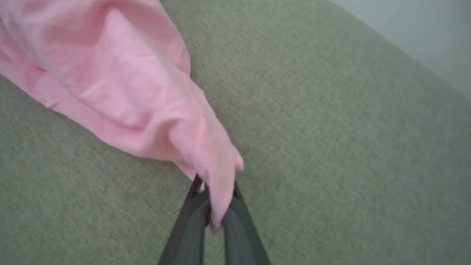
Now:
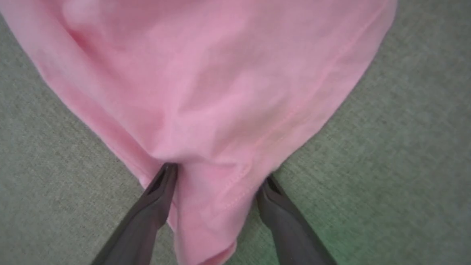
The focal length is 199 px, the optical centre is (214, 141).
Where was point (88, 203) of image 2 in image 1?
[23, 184]
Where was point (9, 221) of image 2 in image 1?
out of view
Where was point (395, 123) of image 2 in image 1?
[236, 137]
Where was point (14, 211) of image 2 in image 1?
out of view
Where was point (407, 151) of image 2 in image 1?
[243, 153]
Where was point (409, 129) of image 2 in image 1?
[245, 141]
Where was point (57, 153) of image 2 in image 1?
[10, 146]
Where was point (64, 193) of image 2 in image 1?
[5, 177]
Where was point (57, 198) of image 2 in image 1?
out of view
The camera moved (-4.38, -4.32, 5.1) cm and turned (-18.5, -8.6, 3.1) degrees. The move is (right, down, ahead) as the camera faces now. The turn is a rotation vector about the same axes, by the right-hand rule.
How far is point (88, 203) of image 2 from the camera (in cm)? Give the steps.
Match in image 1: (23, 184)
Lens distortion: too large to triangulate
Depth by eye ≈ 10.5 cm
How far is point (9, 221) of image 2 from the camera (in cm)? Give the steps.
Match in image 1: out of view, so can't triangulate
Depth by eye ≈ 11.9 cm
